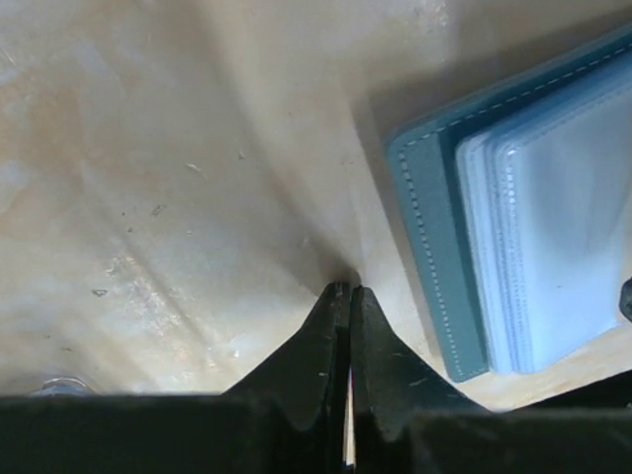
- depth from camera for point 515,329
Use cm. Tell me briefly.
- Its depth is about 14.4 cm.
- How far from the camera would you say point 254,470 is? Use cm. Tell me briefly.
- 3.2 cm, roughly.
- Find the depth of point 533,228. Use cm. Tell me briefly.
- Its depth is about 12.0 cm.
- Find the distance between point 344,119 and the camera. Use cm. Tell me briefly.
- Maybe 11.3 cm.
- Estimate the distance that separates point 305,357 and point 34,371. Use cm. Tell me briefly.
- Estimated: 9.1 cm.
